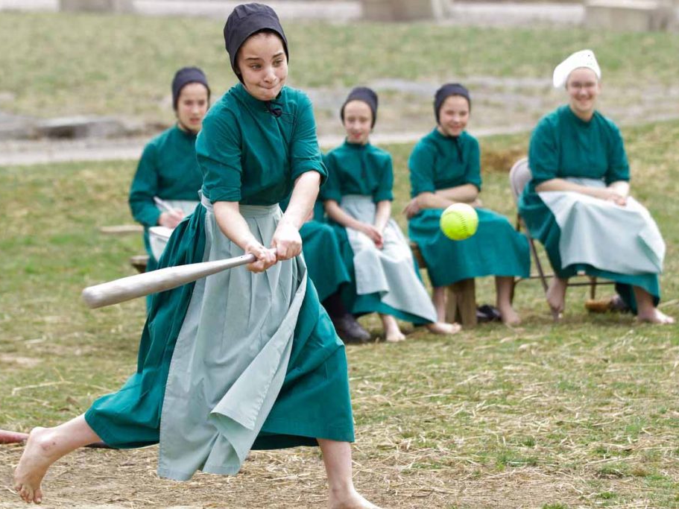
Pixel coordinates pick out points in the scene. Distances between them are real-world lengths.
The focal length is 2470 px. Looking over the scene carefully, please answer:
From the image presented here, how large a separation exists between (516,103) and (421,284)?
800 inches

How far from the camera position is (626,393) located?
1242 centimetres

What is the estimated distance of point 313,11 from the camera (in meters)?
59.3

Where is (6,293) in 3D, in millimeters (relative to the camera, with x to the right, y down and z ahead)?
(-2696, 314, 19983)

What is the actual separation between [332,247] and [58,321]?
9.83 ft

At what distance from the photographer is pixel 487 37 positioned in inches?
1834

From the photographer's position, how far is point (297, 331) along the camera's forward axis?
30.0 ft

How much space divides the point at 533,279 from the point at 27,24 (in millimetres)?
30902

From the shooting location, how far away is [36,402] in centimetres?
1336

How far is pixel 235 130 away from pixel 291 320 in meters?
0.72

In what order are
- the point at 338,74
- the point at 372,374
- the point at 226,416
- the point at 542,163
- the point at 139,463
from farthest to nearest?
the point at 338,74 → the point at 542,163 → the point at 372,374 → the point at 139,463 → the point at 226,416

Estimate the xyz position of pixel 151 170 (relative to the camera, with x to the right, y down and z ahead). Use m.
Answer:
(-1.21, -0.54, 15.92)

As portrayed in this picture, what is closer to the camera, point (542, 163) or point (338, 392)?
point (338, 392)

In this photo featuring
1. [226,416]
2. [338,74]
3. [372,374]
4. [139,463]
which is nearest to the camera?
[226,416]

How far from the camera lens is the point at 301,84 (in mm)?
38903

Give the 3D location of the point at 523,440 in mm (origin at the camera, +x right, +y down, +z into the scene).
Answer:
(832, 838, 11170)

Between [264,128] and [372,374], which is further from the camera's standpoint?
[372,374]

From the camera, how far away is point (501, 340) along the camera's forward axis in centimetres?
1543

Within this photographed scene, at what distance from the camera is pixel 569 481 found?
10.0 meters

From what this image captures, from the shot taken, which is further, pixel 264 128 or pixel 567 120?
pixel 567 120

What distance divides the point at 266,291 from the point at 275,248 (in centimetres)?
52

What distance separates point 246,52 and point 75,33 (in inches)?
1562

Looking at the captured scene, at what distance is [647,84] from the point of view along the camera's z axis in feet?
123
